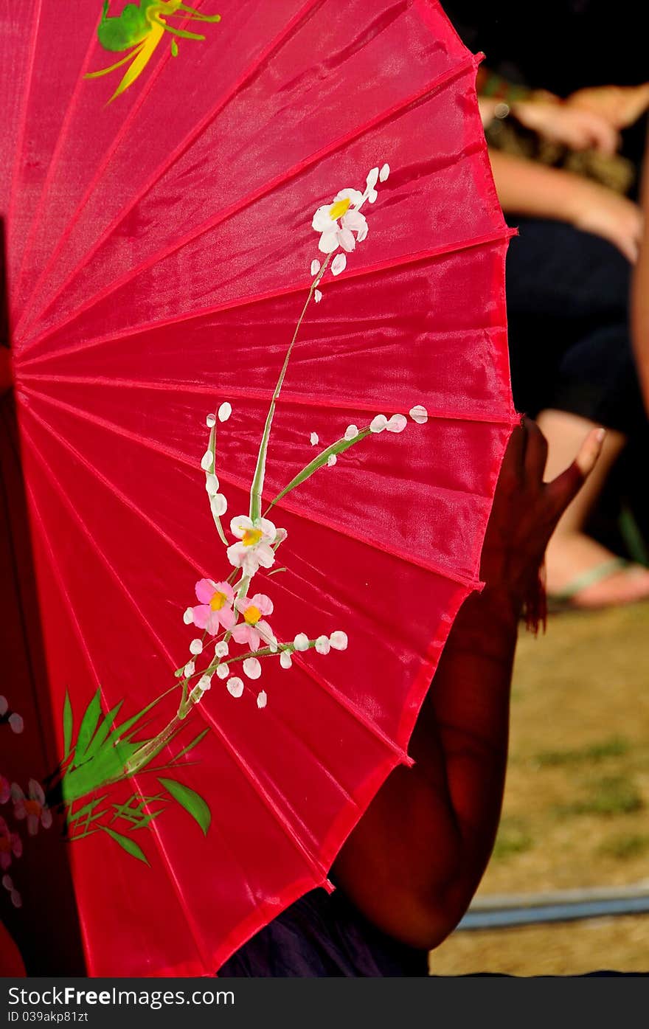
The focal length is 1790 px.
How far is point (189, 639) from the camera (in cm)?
145.1
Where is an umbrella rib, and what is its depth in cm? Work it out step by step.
Position in the image: (263, 396)
Edge pixels: (25, 375), (515, 417)
Size in pixels = sqrt((515 - 25)**2 + (417 - 375)**2) = 492 px
Actual size ~ 39.0 cm
Depth = focal length * actual size / size in pixels = 1790 * 39.0 / 492 = 141.9 cm
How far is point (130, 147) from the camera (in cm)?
141.2
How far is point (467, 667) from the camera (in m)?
1.553
